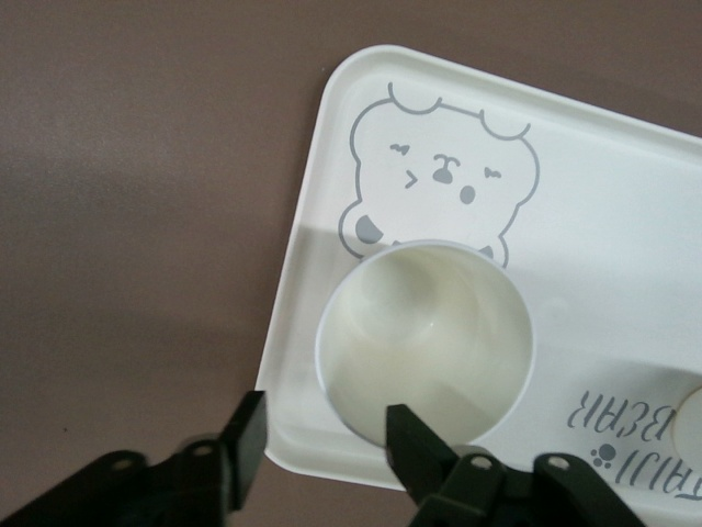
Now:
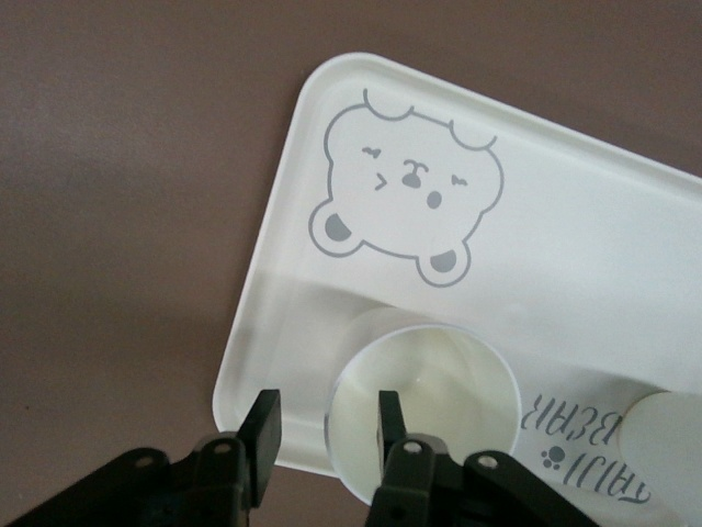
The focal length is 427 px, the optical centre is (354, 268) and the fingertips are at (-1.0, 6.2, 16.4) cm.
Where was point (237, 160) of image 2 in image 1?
[261, 166]
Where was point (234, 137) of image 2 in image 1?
[257, 142]
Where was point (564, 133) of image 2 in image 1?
[602, 115]
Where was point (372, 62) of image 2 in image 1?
[397, 54]
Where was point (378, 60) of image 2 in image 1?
[404, 52]
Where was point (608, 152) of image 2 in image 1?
[649, 131]
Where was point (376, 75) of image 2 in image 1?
[402, 67]
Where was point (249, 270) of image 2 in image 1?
[281, 277]
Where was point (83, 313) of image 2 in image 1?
[113, 330]
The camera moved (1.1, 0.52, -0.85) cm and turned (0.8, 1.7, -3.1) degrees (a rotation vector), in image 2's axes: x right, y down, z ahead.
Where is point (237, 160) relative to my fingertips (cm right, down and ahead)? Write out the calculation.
Same point in image 1: (261, 166)
Lens distortion: small
With the camera's turn undone = (261, 166) rotated by (-0.8, -1.7, 3.1) degrees = (254, 166)
Parallax in x = 254 - 237 = 17 px
Pixels from centre = 254 - 354 = -100 px
Depth = (focal length × move right - pixels from centre × move ahead) / parallax = (427 × 1.1 - (-100) × (-0.85)) / 17 = (469.7 - 85) / 17 = 384.7 / 17 = 22.6 cm
Right of the camera = (x - centre x) × depth / focal length = (237 - 354) × 22.6 / 427 = -6.2 cm
Down from the camera = (y - centre y) × depth / focal length = (160 - 268) × 22.6 / 427 = -5.7 cm
From the fingertips = (right, down, depth) - fingertips = (-6.2, -5.7, 22.6) - (-1.0, 6.2, 16.4) = (-5.2, -11.9, 6.2) cm
Would closing now pinch that exact spot? no
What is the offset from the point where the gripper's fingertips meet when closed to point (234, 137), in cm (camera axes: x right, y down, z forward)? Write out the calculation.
Same point in image 1: (257, 142)
Lens distortion: small
With the camera's turn undone = (257, 142) rotated by (-0.8, -1.7, 3.1) degrees = (251, 142)
Parallax in x = 251 - 234 = 17 px
Pixels from centre = 251 - 354 = -103 px
Depth = (focal length × move right - pixels from centre × move ahead) / parallax = (427 × 1.1 - (-103) × (-0.85)) / 17 = (469.7 - 87.55) / 17 = 382.15 / 17 = 22.5 cm
Right of the camera = (x - centre x) × depth / focal length = (234 - 354) × 22.5 / 427 = -6.3 cm
Down from the camera = (y - centre y) × depth / focal length = (137 - 268) × 22.5 / 427 = -6.9 cm
From the fingertips = (right, down, depth) - fingertips = (-6.3, -6.9, 22.5) - (-1.0, 6.2, 16.4) = (-5.3, -13.1, 6.1) cm
Would closing now pinch that exact spot? no
